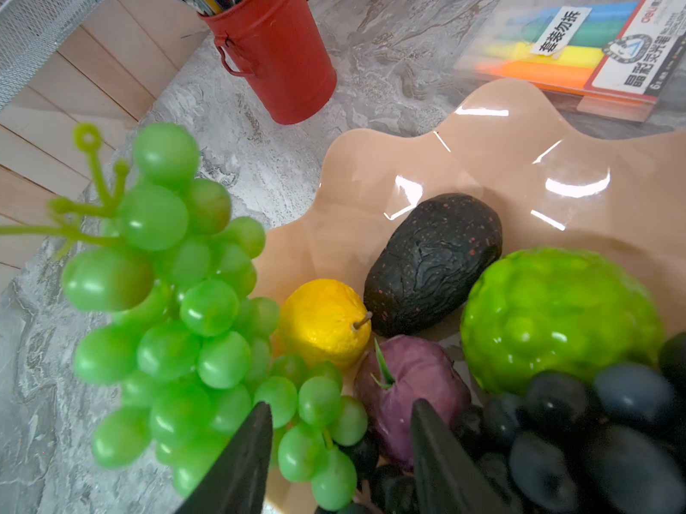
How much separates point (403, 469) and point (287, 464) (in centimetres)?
4.9

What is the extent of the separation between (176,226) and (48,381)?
38.0cm

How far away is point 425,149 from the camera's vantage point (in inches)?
7.41

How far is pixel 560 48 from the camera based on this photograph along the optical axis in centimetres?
21.3

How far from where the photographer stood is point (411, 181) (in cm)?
19.7

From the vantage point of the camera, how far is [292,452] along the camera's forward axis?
110 mm

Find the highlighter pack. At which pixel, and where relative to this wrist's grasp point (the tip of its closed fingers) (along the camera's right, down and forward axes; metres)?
(539,67), offset (0.150, -0.182, 0.121)

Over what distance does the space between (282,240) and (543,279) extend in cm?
14.4

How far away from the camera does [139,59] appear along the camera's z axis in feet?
1.712

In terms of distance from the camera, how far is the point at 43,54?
0.351m

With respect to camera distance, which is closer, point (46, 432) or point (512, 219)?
point (512, 219)

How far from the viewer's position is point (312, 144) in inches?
11.95

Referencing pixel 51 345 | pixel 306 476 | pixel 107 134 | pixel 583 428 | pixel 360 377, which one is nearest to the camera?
pixel 583 428

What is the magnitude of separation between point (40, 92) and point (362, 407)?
2.159 ft

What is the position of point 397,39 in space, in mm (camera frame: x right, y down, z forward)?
(60, -227, 317)

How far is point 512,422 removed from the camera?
0.322 ft

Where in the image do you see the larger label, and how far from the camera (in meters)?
(642, 62), 0.187 meters

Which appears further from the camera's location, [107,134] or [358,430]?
[107,134]

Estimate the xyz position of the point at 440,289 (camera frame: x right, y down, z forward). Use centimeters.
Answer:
(4.9, 1.6, 14.7)
